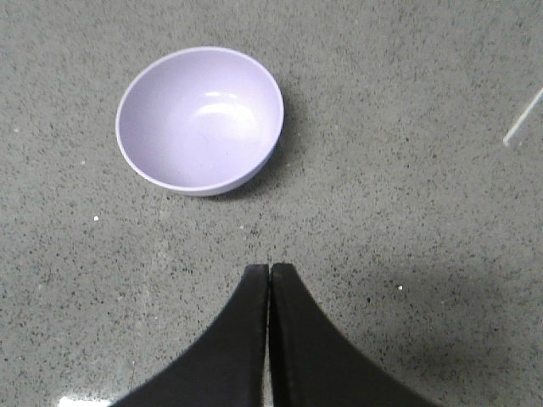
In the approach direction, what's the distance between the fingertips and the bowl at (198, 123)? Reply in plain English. To be level with the bowl at (198, 123), the gripper must still advance 0.275 m.
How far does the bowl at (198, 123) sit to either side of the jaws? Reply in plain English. The left/right gap between the gripper fingers and the bowl at (198, 123) measures 0.061 m left.
